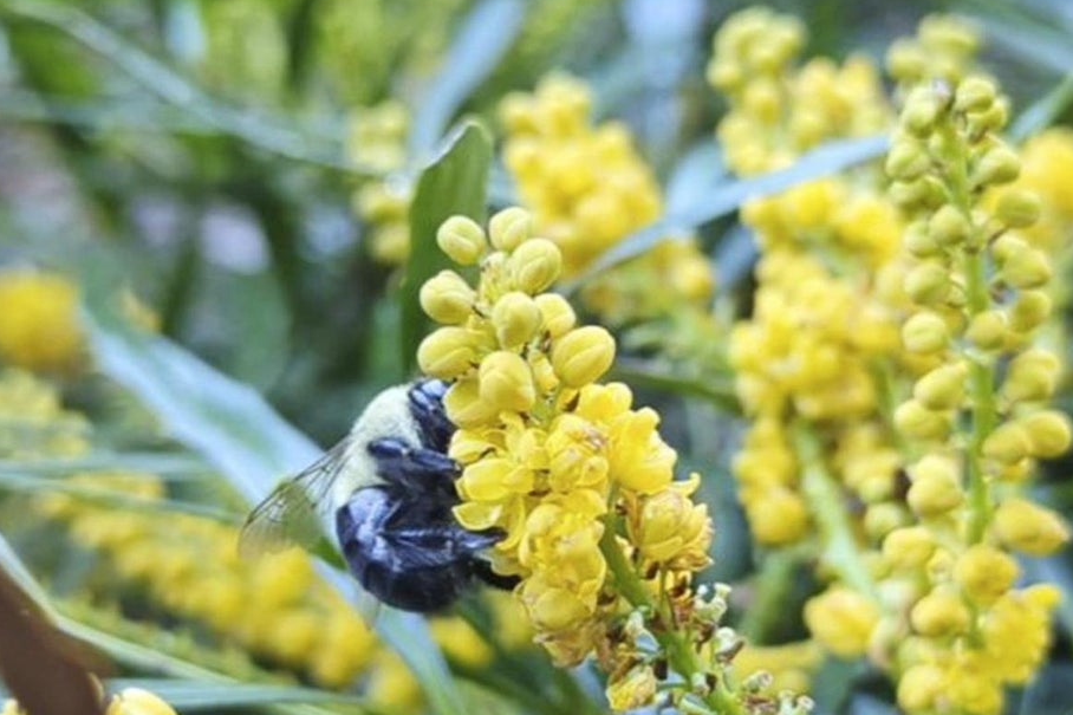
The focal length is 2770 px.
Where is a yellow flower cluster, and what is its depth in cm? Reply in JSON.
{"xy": [906, 352], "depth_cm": 19.5}
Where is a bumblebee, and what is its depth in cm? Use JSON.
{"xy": [388, 505], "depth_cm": 19.1}
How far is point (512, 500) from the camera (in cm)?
15.9
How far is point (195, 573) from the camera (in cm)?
24.3
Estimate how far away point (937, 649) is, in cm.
18.5
